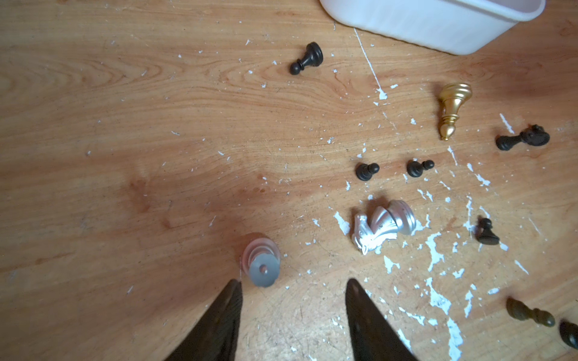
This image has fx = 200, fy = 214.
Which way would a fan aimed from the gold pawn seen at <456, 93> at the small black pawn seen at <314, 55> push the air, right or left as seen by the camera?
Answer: left
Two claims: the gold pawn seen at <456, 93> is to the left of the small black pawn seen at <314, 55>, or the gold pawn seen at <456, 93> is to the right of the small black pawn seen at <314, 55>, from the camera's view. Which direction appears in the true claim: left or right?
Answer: right
